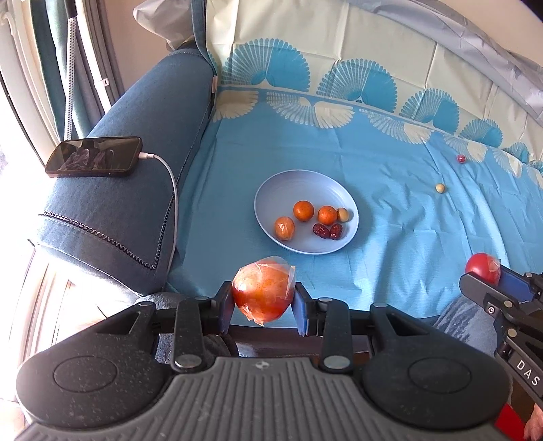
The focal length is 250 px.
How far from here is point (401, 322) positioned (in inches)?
3.14

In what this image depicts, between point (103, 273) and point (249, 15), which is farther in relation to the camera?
point (249, 15)

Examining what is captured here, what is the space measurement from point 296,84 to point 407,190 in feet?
1.45

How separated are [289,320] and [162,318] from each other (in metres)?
0.30

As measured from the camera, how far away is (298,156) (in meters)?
0.57

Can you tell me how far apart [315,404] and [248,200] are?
0.44 meters

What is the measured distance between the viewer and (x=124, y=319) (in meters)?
0.08

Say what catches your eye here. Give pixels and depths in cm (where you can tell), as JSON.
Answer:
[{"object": "pale blue plate", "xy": [271, 188], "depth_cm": 48.5}, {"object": "phone", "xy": [95, 156], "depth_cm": 30.0}, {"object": "patterned cloth", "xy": [390, 176], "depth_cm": 55.6}, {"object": "pale round fruit", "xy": [342, 214], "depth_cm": 45.5}, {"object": "plastic-wrapped orange-red fruit", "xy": [263, 293], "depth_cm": 13.3}, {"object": "white charging cable", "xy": [176, 203]}]

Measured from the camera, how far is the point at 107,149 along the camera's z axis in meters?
0.31

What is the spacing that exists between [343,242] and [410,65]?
2.110 ft

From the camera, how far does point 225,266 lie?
395mm

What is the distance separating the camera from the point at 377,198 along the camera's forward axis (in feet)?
1.69

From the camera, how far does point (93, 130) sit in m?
0.36

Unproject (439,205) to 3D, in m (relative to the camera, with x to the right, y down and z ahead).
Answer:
(0.432, -0.054, 0.516)

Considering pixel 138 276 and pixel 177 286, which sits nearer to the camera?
pixel 138 276

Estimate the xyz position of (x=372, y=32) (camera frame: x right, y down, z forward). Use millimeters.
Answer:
(315, -567, 525)

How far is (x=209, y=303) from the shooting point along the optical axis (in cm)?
10.6

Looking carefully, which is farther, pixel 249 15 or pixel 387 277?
pixel 249 15
